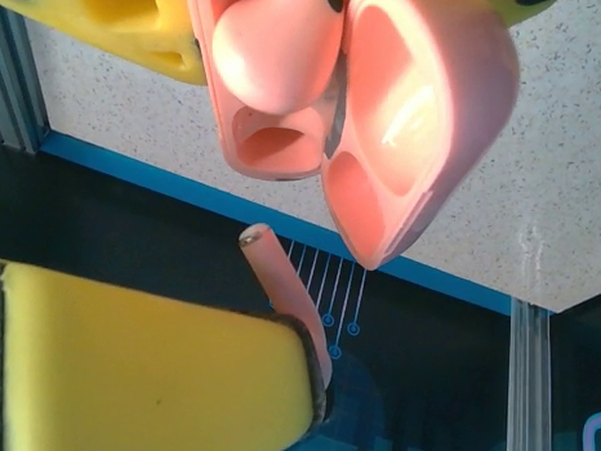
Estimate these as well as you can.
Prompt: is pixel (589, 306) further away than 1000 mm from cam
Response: no

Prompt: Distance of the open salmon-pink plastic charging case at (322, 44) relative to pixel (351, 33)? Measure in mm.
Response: 6 mm

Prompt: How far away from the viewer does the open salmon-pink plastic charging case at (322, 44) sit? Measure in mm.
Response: 58 mm

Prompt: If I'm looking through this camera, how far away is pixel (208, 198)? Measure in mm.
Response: 674 mm

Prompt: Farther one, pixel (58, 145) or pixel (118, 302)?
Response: pixel (58, 145)

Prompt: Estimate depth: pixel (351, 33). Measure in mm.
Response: 62 mm

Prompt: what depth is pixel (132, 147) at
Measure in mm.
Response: 595 mm

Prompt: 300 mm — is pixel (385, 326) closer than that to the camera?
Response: no

